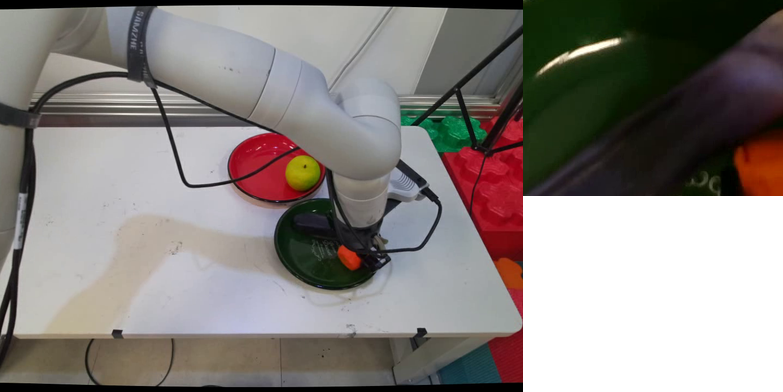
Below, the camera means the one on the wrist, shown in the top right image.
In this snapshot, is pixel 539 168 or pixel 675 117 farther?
pixel 539 168

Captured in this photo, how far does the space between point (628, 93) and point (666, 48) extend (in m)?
0.024

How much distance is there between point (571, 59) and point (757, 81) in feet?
0.284

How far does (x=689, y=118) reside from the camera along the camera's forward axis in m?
0.184

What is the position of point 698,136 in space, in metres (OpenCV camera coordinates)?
(0.015, 0.012, 0.183)

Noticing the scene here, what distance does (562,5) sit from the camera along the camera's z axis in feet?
0.704

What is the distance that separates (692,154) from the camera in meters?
0.184

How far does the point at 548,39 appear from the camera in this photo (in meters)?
0.226

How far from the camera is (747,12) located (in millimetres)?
214

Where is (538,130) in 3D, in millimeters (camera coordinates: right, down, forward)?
(-46, 13, 242)

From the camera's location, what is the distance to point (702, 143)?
0.183m

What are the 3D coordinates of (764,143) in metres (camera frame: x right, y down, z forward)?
(0.034, 0.014, 0.175)

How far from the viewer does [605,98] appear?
239mm

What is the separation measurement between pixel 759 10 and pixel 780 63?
39 mm

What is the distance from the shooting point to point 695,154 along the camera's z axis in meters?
0.184

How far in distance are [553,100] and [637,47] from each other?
4.0 centimetres

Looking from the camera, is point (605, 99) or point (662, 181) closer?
point (662, 181)

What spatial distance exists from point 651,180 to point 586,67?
0.233 feet

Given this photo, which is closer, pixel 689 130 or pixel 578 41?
pixel 689 130

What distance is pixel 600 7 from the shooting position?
22.0 centimetres
